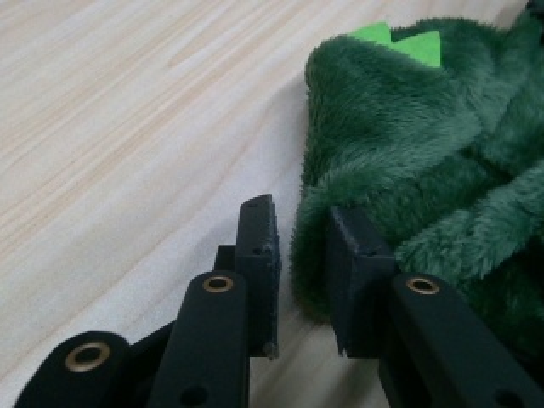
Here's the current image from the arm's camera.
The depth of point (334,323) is 8.3 cm.
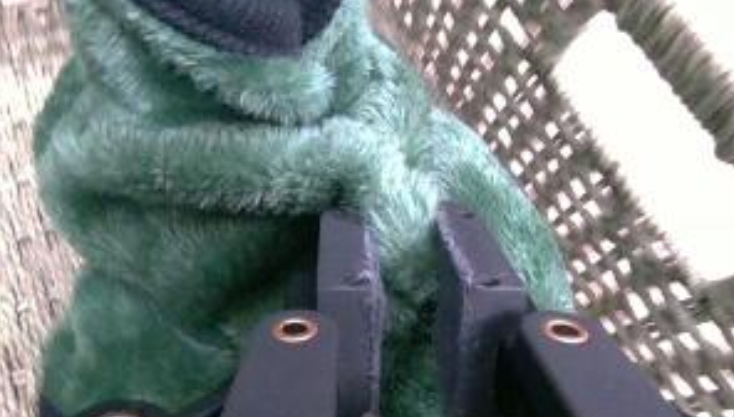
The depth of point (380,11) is 27.2 cm.
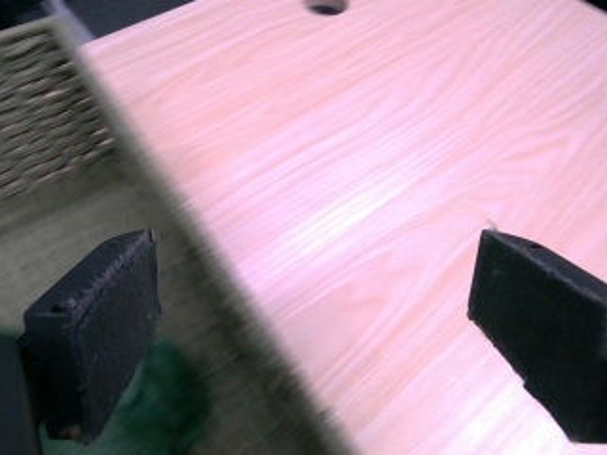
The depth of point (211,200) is 31.1 cm.
